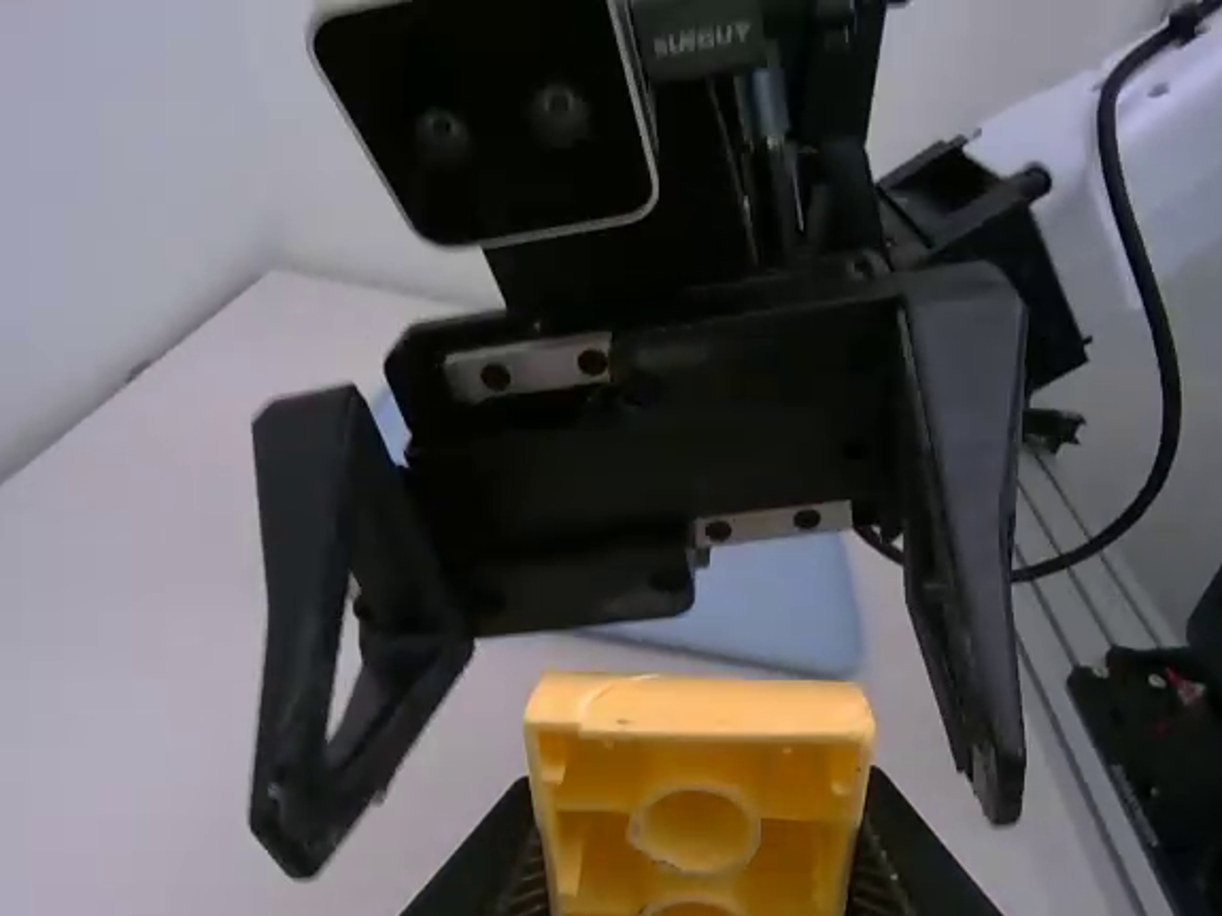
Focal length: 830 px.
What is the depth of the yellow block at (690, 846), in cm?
7.9
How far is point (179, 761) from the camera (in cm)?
38.5
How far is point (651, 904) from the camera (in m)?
0.081
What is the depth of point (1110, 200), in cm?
21.9
